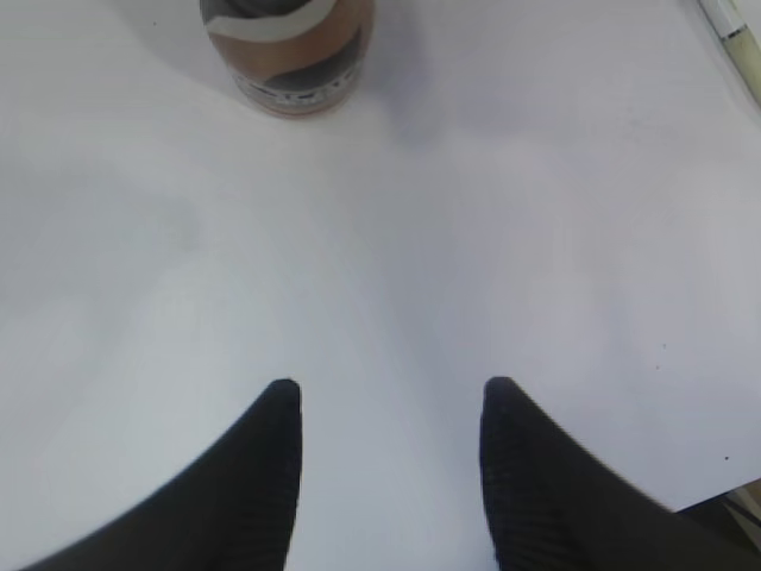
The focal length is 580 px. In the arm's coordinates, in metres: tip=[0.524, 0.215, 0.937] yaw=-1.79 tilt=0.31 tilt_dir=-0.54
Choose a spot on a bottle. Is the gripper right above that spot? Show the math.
Bottle: at (291, 52)
Where the gripper would land: (353, 305)
Offset right in the picture: about -0.025 m
Offset up in the picture: about 0.092 m
Picture right, in the arm's axes = (cos(yaw), sin(yaw)) = (cos(-1.79), sin(-1.79)) = (-0.217, -0.976)
Picture up, in the arm's axes = (-sin(yaw), cos(yaw)) = (0.976, -0.217)
Move = offset right * picture right + offset up * picture up = -0.025 * (-0.217, -0.976) + 0.092 * (0.976, -0.217) = (0.095, 0.004) m
Goal = tip + move = (0.524, 0.215) + (0.095, 0.004) = (0.619, 0.219) m
Distance to move = sqrt(0.095^2 + 0.004^2) = 0.095 m
Lined up (within 0.02 m)? 0.095 >= 0.02, so no
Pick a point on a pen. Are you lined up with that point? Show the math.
Pen: at (739, 41)
Where the gripper would land: (353, 305)
Offset right in the picture: about 0.185 m
Offset up in the picture: about 0.129 m
Picture right, in the arm's axes = (cos(yaw), sin(yaw)) = (cos(-1.79), sin(-1.79)) = (-0.217, -0.976)
Picture up, in the arm's axes = (-sin(yaw), cos(yaw)) = (0.976, -0.217)
Move = offset right * picture right + offset up * picture up = 0.185 * (-0.217, -0.976) + 0.129 * (0.976, -0.217) = (0.086, -0.209) m
Goal = tip + move = (0.524, 0.215) + (0.086, -0.209) = (0.610, 0.006) m
Distance to move = sqrt(0.086^2 + (-0.209)^2) = 0.226 m
Lined up (within 0.02 m)? 0.226 >= 0.02, so no
